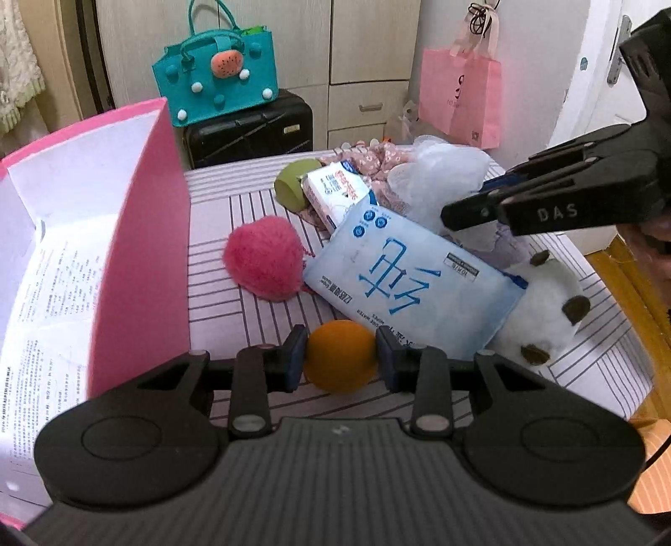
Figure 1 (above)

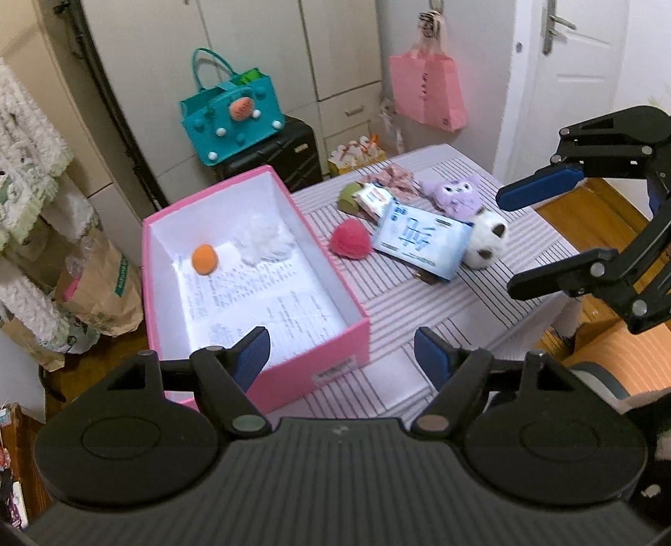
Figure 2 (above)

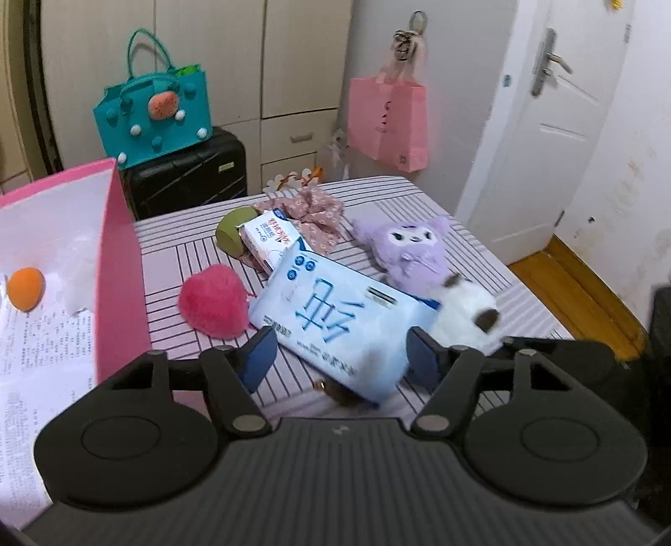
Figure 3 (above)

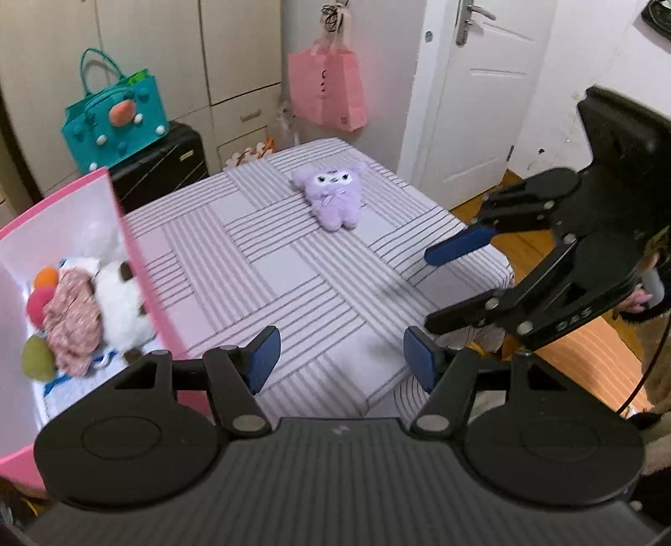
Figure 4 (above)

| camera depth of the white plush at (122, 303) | 21.9 cm |
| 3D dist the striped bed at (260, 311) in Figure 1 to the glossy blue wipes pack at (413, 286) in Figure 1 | 10.1 cm |
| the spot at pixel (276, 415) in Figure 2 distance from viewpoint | 30.9 cm |
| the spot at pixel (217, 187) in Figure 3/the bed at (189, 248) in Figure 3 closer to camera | The bed at (189, 248) in Figure 3 |
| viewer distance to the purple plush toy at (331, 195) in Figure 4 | 37.6 cm |
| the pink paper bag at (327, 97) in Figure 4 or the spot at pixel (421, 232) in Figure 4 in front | The spot at pixel (421, 232) in Figure 4 |
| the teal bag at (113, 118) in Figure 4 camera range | 57.2 cm |
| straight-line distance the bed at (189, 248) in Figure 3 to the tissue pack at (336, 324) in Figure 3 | 18.0 cm |
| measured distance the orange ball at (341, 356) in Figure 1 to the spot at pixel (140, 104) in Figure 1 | 24.3 cm |
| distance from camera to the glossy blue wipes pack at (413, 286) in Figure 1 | 17.6 cm |
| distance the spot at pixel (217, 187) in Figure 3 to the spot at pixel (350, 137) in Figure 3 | 48.0 cm |
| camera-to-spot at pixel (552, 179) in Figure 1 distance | 12.0 cm |
